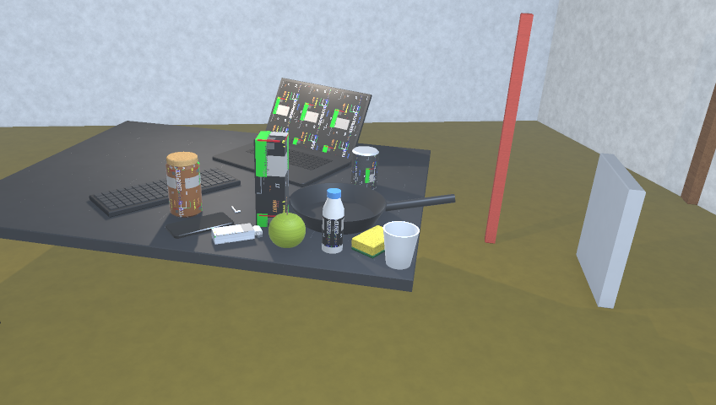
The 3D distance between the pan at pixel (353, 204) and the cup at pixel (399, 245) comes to 0.3 metres.
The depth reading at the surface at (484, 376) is 1.9 metres.
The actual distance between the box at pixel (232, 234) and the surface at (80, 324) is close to 1.2 metres.
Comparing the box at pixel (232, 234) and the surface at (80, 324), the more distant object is the surface at (80, 324).
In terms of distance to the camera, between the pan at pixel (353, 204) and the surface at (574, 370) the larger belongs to the surface at (574, 370).
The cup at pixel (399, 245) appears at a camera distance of 1.1 metres.
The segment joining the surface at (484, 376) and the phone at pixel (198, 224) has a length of 1.1 metres.
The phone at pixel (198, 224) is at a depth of 1.3 metres.
